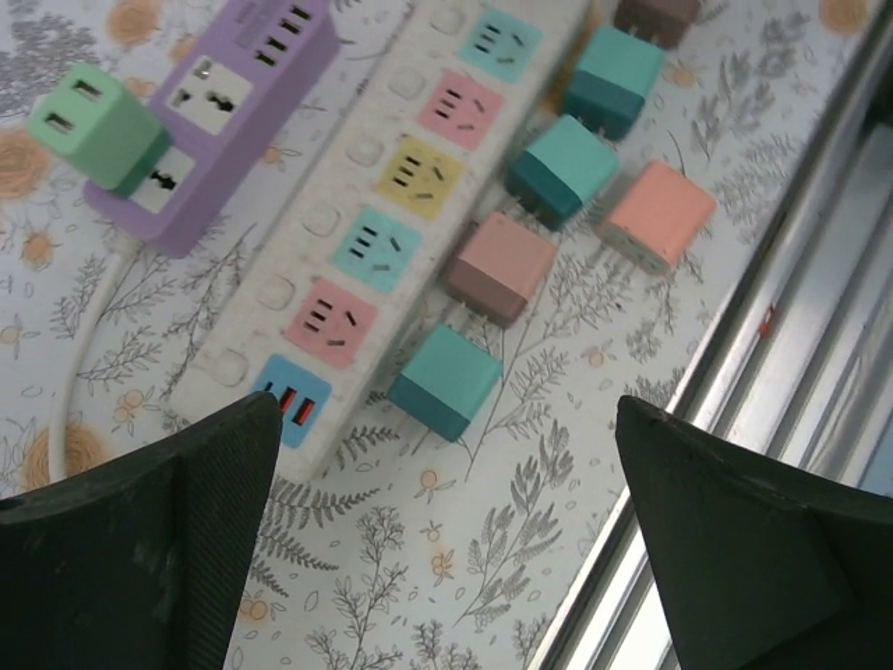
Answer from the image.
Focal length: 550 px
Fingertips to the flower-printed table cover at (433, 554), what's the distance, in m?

0.155 meters

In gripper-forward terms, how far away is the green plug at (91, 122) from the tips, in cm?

13.0 centimeters

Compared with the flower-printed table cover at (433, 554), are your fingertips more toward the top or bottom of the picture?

top

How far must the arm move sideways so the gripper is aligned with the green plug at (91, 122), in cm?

left: 14.9 centimeters

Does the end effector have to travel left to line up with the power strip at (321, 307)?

yes

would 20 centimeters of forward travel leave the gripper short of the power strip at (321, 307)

no

